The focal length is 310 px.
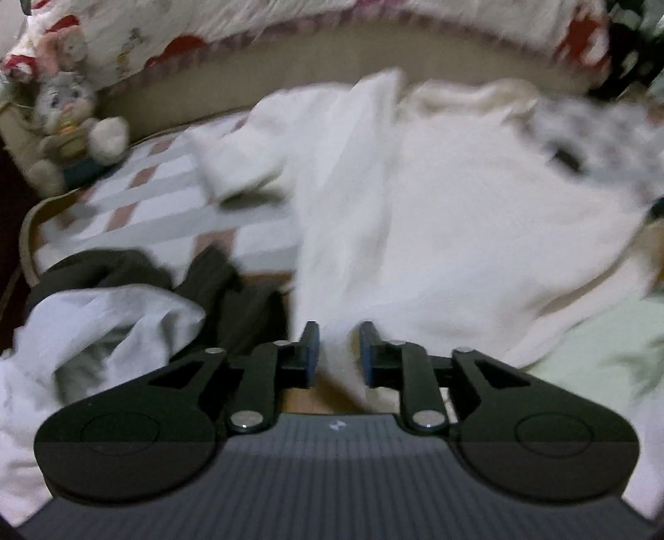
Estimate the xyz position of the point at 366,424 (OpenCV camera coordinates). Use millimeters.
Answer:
(7, 36, 61)

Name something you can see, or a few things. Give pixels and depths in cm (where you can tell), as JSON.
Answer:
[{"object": "pale green cloth", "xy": [601, 357]}, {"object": "dark garment", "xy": [216, 283], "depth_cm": 28.8}, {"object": "headboard", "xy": [373, 54], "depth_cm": 65.3}, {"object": "white garment", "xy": [436, 216]}, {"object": "stuffed toy", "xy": [70, 124]}]

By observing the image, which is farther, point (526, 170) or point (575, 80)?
point (575, 80)

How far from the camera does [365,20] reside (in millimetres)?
580

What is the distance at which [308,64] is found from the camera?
668 mm

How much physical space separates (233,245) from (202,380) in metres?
0.38

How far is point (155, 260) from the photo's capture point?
430 mm

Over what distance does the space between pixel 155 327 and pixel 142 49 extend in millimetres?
762

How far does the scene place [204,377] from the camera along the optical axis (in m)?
0.07

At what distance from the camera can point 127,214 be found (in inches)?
20.48

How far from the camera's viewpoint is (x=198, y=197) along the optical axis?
514 mm

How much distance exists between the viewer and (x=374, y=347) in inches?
4.28

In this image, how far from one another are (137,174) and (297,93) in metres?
0.43

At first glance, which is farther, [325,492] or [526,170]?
[526,170]

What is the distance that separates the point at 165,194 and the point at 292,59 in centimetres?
44.6

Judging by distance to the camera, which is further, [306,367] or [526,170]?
[526,170]

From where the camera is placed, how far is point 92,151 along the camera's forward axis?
0.57 m

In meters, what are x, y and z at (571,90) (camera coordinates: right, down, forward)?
(0.747, -0.531, 0.660)
